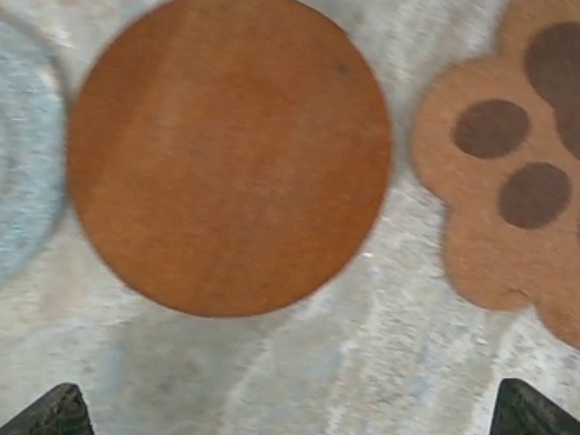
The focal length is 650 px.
Prompt: Is point (287, 160) in excess of 0.4 m from the lens? Return a boolean.
Response: false

Prompt: I'd like the distance from the camera to point (185, 137). Measure in m.
Response: 0.214 m

Prompt: Taking depth into account, what's the distance between point (392, 152) and point (17, 190)? Measure in m.
Response: 0.127 m

